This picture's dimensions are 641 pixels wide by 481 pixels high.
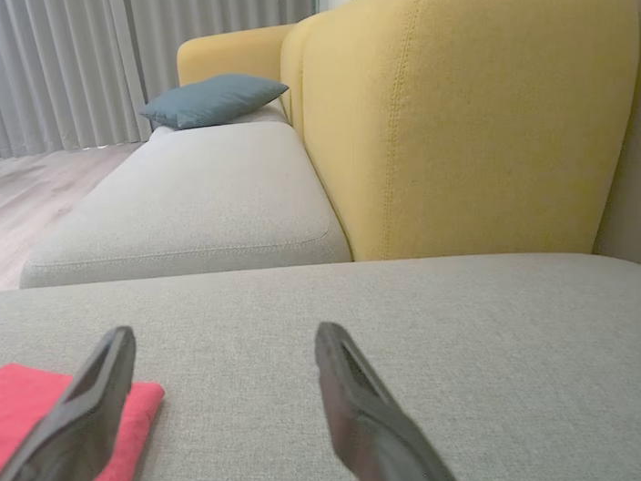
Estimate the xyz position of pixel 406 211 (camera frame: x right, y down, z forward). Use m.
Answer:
(0.111, -0.036, 0.655)

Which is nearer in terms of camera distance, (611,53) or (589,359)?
(589,359)

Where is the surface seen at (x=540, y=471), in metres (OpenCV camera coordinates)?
(0.125, 0.133, 0.270)

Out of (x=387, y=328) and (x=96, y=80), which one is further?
(x=96, y=80)

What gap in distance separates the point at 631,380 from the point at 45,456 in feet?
1.289

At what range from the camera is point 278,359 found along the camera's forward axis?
1.150 feet

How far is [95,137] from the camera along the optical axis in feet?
12.075

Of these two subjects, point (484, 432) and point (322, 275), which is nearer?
point (484, 432)

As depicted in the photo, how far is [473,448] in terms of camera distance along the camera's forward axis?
0.282 meters

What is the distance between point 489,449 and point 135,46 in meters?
3.954

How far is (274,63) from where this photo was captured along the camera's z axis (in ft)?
9.345

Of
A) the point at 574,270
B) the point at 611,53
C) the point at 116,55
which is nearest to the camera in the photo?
the point at 574,270

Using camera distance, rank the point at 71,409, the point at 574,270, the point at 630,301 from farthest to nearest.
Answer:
the point at 574,270 → the point at 630,301 → the point at 71,409

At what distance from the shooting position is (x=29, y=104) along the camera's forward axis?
3.507m

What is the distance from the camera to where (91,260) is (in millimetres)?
674

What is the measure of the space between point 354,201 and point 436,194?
14.4cm

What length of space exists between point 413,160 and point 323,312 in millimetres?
289

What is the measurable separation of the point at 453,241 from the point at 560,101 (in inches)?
7.77

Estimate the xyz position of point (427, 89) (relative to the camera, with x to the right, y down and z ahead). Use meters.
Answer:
(0.121, -0.176, 0.597)

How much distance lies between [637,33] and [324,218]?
1.437 feet

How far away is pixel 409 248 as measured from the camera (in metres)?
0.671

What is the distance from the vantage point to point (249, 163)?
107.5cm

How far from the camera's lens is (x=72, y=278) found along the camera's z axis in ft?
2.172
